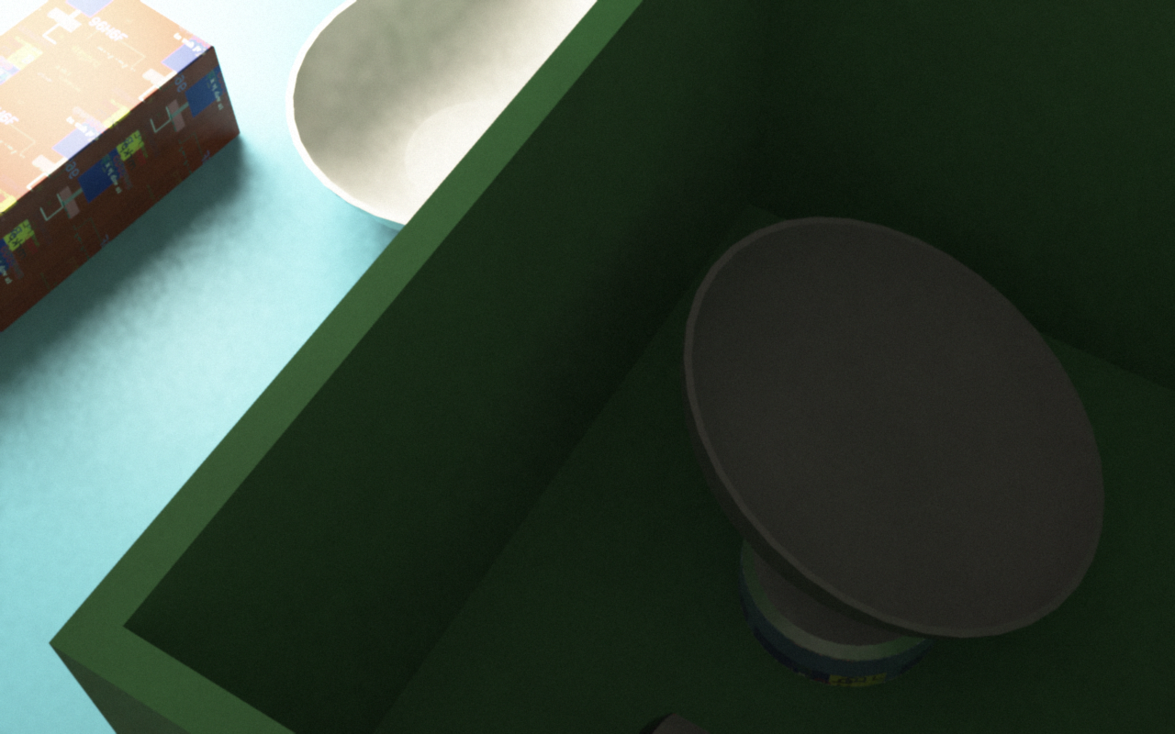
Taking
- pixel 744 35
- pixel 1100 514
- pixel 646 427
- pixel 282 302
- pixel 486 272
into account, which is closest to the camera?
pixel 486 272

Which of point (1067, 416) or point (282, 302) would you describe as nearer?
point (1067, 416)

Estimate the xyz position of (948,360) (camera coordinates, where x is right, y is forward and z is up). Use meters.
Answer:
(0.149, 0.650, 0.003)

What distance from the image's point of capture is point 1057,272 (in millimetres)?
681

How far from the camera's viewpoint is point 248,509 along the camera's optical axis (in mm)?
441

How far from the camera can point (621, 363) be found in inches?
27.29

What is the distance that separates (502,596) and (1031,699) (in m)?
0.215

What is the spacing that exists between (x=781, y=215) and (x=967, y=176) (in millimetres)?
111

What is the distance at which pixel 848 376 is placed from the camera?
643mm

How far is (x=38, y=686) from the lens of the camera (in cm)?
63.3

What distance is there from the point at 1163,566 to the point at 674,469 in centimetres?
20.6

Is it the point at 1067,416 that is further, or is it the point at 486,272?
the point at 1067,416

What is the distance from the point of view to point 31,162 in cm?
70.6

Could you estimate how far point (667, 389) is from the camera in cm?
70.3

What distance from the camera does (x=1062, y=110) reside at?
0.611 meters

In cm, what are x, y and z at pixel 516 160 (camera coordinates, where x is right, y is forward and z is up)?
(-2.3, 49.8, 6.6)

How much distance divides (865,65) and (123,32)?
0.353 meters
